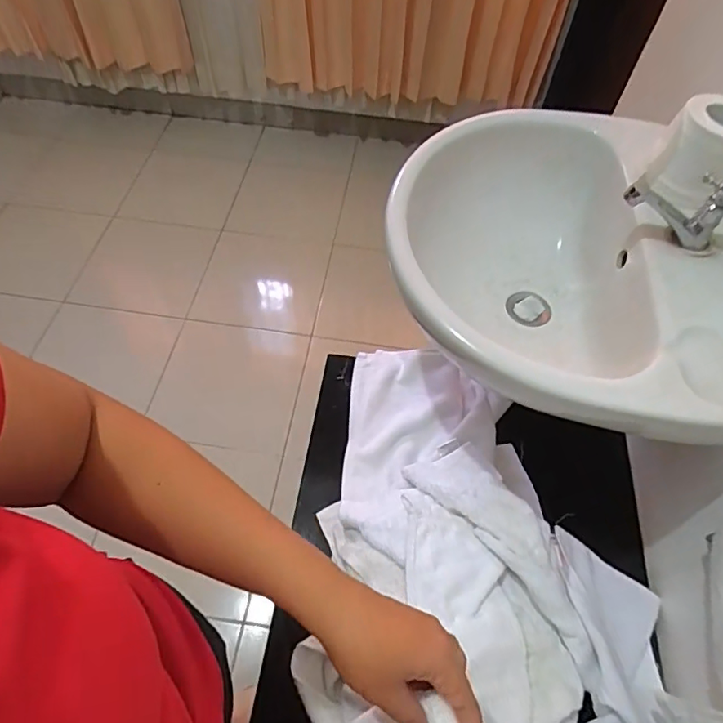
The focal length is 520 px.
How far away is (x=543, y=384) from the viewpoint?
0.524 meters

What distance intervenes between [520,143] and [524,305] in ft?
0.764

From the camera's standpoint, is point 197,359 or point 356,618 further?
point 197,359

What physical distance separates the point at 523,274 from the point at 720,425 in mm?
349

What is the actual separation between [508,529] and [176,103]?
6.993 ft

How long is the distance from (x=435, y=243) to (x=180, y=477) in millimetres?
529

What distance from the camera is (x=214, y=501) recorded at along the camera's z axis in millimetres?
358

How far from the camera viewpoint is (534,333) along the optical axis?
75.1cm

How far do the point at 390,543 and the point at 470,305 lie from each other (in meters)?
0.344

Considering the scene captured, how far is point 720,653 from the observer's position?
20.39 inches

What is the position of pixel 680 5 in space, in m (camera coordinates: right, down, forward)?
(0.554, -0.623, 0.908)

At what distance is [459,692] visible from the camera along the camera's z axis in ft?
1.190

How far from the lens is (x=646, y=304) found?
1.915 ft

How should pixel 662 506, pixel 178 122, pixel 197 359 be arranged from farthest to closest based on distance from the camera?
pixel 178 122 > pixel 197 359 > pixel 662 506

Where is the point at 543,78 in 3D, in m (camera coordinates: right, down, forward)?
(0.638, -0.997, 1.827)

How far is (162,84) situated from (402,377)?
182.8 centimetres

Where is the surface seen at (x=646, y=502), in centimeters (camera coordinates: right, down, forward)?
(39.7, 19.6, 74.1)

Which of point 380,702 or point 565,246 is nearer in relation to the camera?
point 380,702

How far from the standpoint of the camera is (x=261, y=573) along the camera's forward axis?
0.354 metres

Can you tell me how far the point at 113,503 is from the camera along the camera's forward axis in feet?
1.142

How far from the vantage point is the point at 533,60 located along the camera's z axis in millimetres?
1783

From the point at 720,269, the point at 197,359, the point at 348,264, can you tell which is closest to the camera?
the point at 720,269
